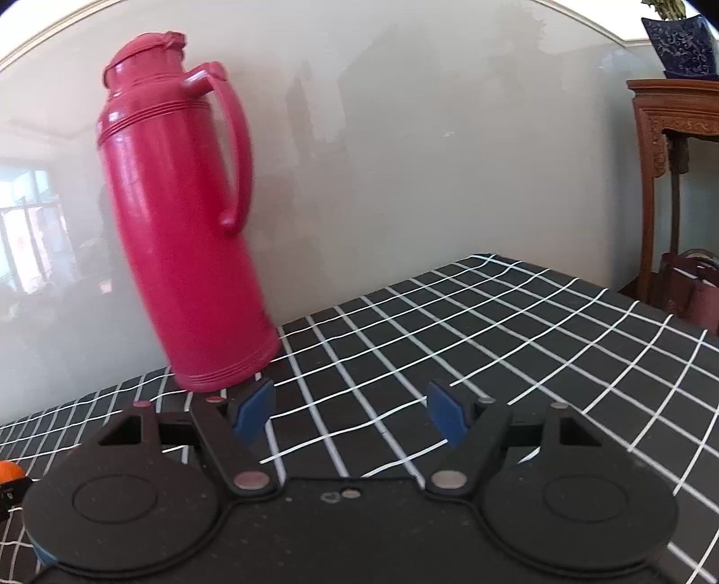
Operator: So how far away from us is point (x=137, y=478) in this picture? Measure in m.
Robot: Somewhere near 0.049 meters.
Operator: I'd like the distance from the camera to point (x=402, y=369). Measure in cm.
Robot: Roughly 28.1 centimeters.
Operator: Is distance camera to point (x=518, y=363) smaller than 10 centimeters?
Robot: no
